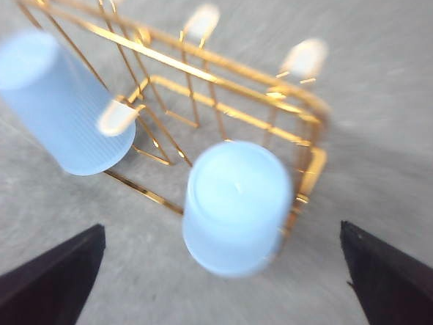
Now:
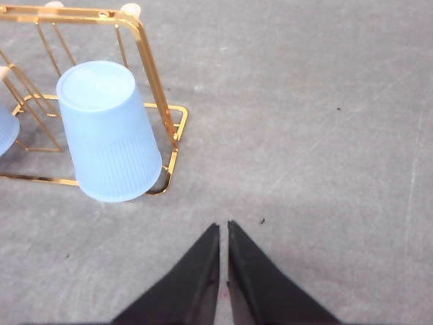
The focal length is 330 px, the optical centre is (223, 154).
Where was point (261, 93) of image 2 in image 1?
[430, 159]
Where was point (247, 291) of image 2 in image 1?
on the gripper
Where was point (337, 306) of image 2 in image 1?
out of view
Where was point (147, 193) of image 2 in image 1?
hidden
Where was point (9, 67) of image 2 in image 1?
[138, 108]
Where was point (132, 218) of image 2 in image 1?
[227, 280]
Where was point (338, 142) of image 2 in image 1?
out of view
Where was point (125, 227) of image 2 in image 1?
[218, 290]
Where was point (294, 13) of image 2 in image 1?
out of view
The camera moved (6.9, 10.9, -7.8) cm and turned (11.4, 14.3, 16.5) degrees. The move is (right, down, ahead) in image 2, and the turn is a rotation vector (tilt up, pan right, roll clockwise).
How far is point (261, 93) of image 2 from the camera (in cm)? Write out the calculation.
Same point in image 1: (430, 159)
Lens distortion: small
Without the rotation = (430, 159) rotated by (-11.4, -14.3, -16.5) degrees = (333, 178)
Shift in y = 178 - 93 = 85 px
Pixels from centre = 178 - 154 = 24 px
Depth = (focal length × move down - pixels from centre × move ahead) / shift = (330 × 10.9 - 24 × (-7.8)) / 85 = (3597 - (-187.2)) / 85 = 3784.2 / 85 = 44.5 cm
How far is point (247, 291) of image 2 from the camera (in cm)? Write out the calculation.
Same point in image 1: it moves with the camera, so can't triangulate
Depth by eye ≈ 7.7 cm
